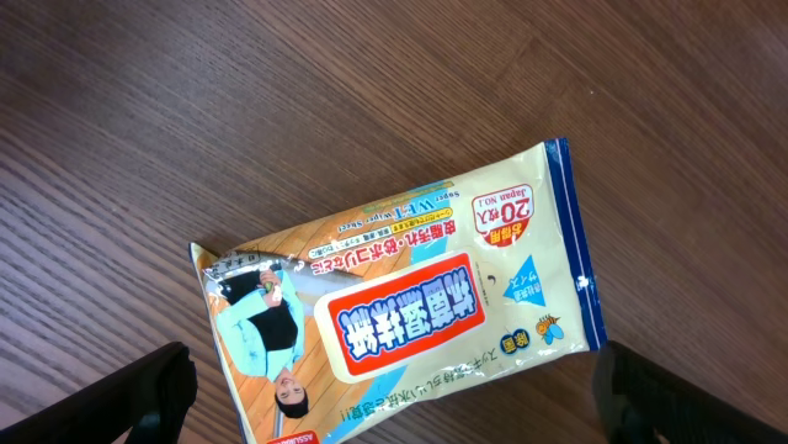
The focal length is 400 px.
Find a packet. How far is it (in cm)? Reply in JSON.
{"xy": [420, 295], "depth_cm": 21.4}
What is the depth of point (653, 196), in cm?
27.5
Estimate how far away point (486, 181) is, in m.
0.23
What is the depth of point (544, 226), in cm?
23.6
